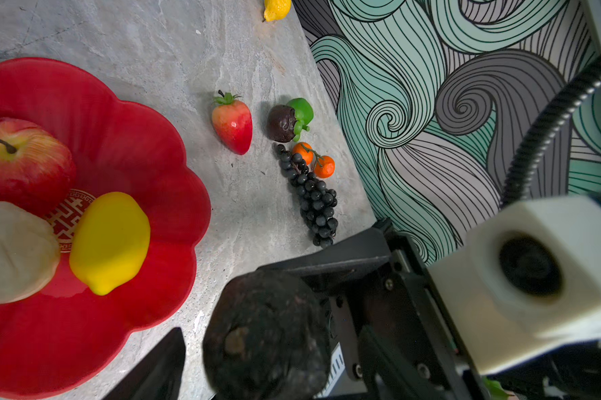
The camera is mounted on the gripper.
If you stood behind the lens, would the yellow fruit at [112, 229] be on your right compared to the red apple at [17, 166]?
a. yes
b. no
a
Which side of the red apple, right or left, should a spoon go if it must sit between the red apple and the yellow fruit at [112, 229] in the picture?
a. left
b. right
b
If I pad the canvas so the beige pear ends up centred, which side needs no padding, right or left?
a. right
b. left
a
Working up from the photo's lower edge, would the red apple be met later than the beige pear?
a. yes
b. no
a
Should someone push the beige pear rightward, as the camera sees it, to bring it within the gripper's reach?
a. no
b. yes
b
